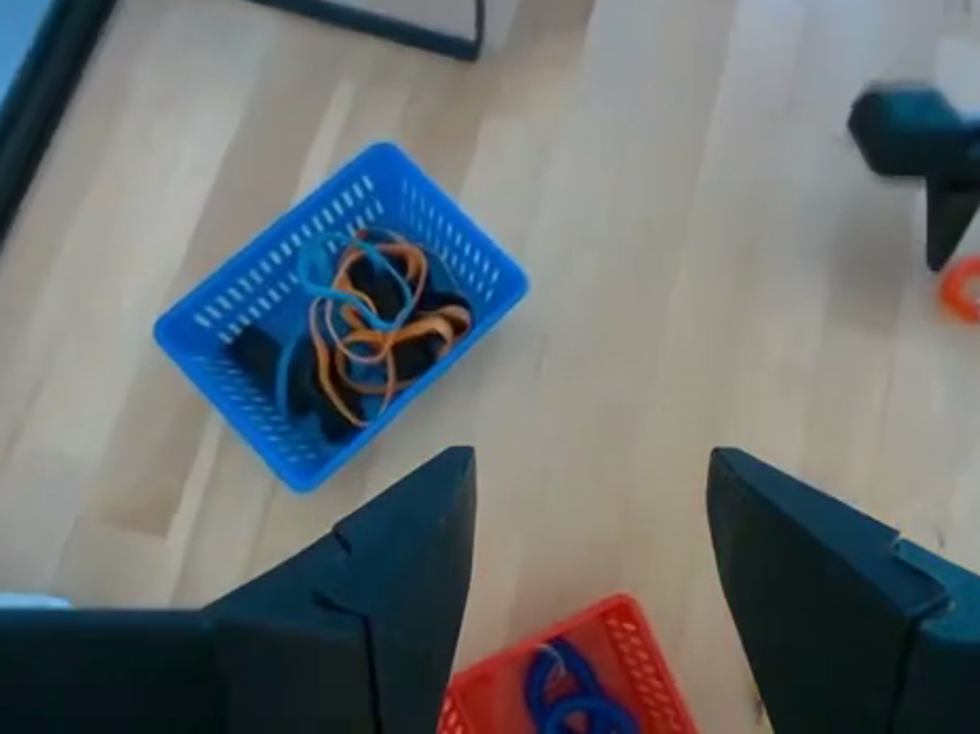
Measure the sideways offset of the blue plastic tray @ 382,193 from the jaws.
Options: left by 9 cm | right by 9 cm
left by 9 cm

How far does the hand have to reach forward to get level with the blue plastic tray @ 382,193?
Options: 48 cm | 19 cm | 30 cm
30 cm

